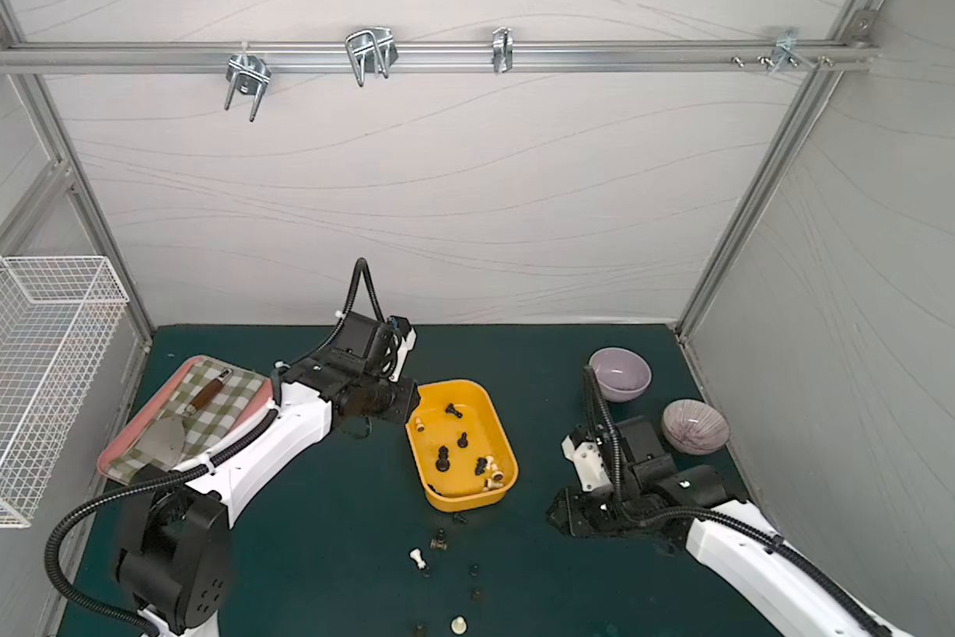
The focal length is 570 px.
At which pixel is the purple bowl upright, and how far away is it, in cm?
(620, 376), 112.0 cm
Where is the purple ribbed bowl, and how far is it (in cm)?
(693, 427), 105.5 cm
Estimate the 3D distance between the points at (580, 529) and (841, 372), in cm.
48.8
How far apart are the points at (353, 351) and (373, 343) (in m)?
0.03
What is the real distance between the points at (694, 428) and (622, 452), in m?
0.50
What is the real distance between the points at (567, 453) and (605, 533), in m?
0.12
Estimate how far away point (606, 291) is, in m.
1.20
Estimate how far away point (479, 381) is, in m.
1.07
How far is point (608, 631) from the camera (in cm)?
84.2
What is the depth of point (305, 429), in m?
0.60
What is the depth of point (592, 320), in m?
1.25
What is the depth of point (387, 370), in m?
0.76
